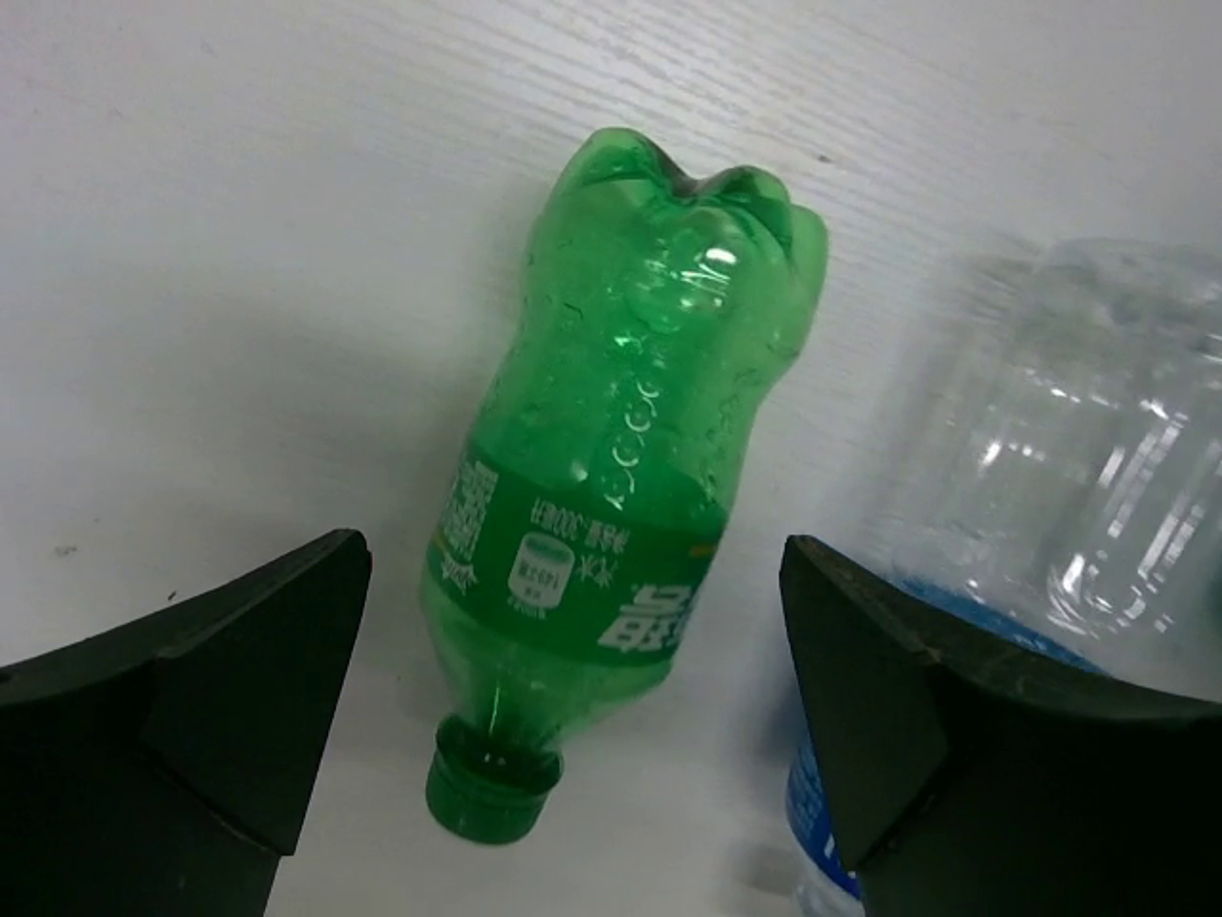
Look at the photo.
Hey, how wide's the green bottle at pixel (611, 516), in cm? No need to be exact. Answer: ~5 cm
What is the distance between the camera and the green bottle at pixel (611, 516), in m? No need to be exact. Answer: ~0.14 m
